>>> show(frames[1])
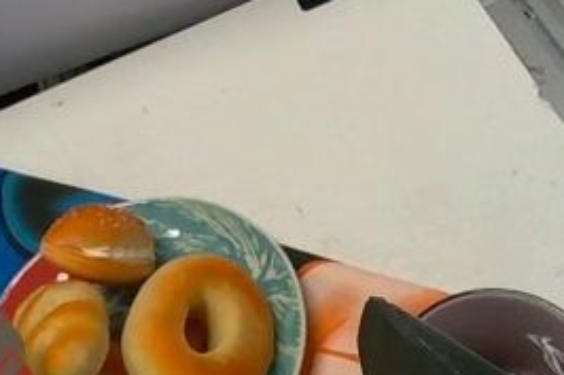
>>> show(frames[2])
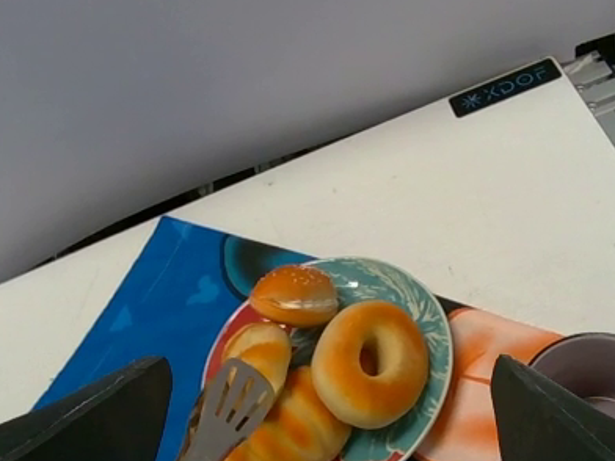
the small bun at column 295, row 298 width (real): 6.8 cm
